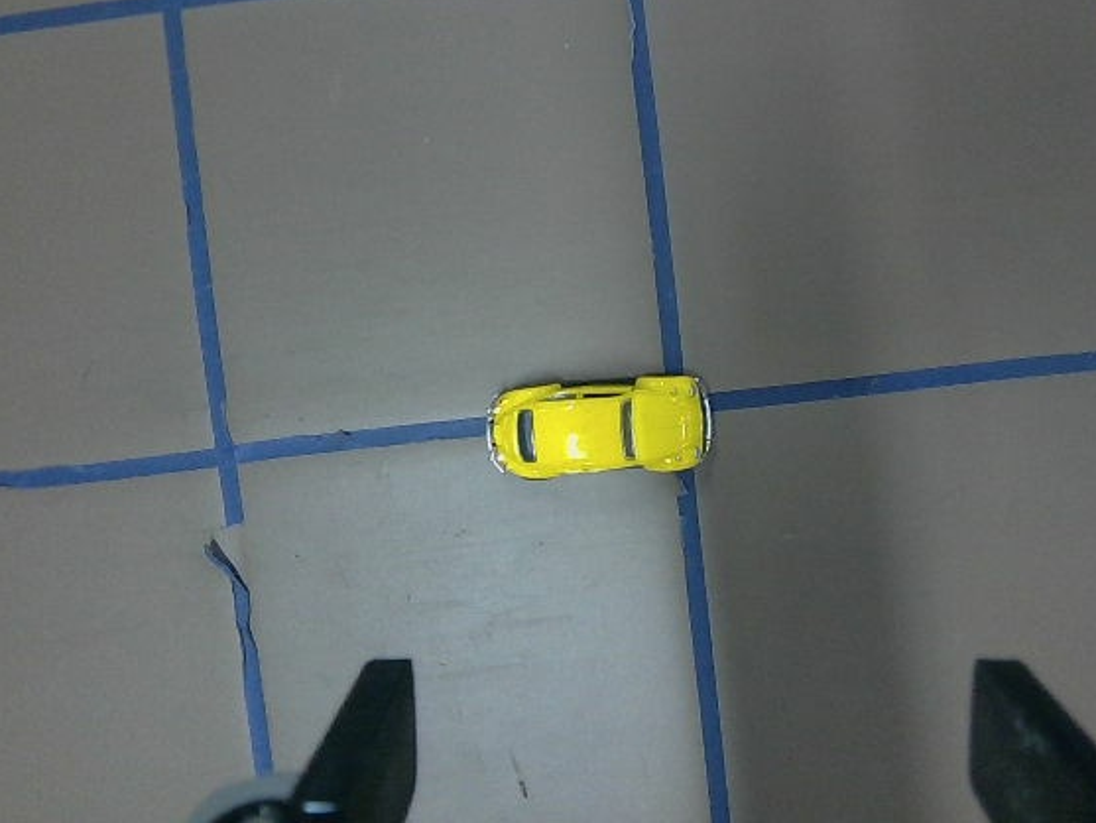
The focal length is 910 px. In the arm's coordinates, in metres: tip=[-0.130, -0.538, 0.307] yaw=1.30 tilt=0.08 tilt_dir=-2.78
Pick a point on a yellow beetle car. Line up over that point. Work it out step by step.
Yellow beetle car: pixel (551, 430)
Where the gripper would land: (668, 447)
Gap right in the image ≈ -0.056 m
Gap up in the image ≈ 0.009 m
Image right, in the arm's axes = (cos(yaw), sin(yaw)) = (cos(1.30), sin(1.30)) = (0.267, 0.964)
Image up, in the arm's axes = (-sin(yaw), cos(yaw)) = (-0.964, 0.267)
Move = gap right * image right + gap up * image up = -0.056 * (0.267, 0.964) + 0.009 * (-0.964, 0.267) = (-0.024, -0.052) m
Target = tip + move = (-0.130, -0.538) + (-0.024, -0.052) = (-0.154, -0.590) m
Length of the move = sqrt((-0.024)^2 + (-0.052)^2) = 0.057 m
Lined up to begin with (within 0.02 m)? 0.057 >= 0.02, so no
